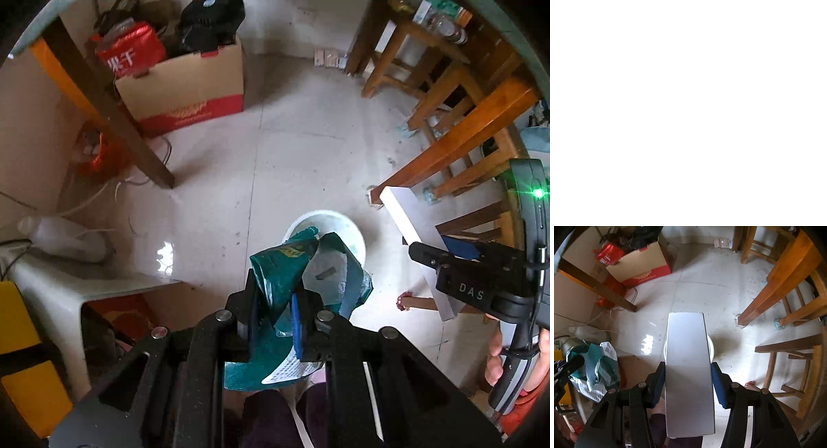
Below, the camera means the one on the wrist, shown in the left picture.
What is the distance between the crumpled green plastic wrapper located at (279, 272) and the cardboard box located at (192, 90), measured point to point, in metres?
0.627
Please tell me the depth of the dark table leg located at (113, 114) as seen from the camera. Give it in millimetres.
266
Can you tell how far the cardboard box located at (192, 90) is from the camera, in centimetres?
50.3
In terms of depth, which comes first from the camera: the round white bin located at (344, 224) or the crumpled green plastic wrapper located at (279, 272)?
crumpled green plastic wrapper
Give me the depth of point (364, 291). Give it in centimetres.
12.8
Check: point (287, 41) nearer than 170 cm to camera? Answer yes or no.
yes
